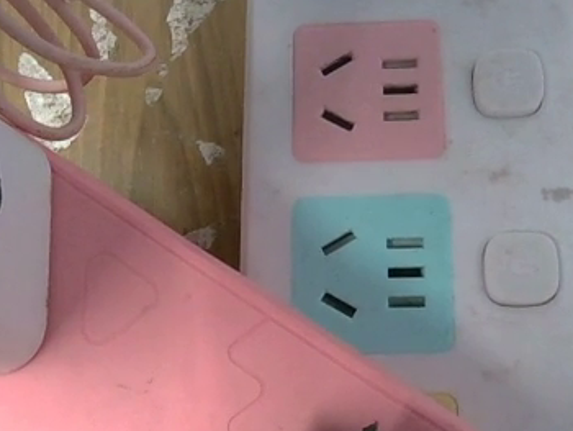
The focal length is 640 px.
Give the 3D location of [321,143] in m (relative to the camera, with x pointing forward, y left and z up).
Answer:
(0.144, -0.008, 0.016)

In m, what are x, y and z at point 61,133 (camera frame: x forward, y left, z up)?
(0.175, 0.059, 0.021)

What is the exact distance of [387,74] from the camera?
14.6 centimetres

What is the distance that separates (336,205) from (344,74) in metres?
0.031

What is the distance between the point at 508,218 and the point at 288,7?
71 millimetres

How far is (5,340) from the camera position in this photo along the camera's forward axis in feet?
0.329

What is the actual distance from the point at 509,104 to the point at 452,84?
0.044ft

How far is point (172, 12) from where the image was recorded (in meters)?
0.194

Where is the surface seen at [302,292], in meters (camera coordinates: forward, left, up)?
(0.135, -0.003, -0.016)

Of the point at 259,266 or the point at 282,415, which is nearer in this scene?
the point at 282,415

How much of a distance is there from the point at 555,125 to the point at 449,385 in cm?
6.1

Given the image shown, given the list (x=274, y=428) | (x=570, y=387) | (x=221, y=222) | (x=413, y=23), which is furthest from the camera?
(x=221, y=222)

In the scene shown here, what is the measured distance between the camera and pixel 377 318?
0.431 feet

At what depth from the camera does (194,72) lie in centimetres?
18.8

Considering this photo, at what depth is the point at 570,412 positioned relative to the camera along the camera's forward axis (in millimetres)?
121

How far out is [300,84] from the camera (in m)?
0.148

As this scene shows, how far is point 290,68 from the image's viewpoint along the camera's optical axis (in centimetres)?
15.0

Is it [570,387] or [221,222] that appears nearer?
[570,387]

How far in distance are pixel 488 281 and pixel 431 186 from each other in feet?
0.078

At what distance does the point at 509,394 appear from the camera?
0.405ft

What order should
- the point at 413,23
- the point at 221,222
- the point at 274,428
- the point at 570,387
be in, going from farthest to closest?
the point at 221,222 > the point at 413,23 > the point at 570,387 > the point at 274,428

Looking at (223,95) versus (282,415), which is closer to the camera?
(282,415)

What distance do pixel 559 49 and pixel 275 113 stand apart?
0.065 m
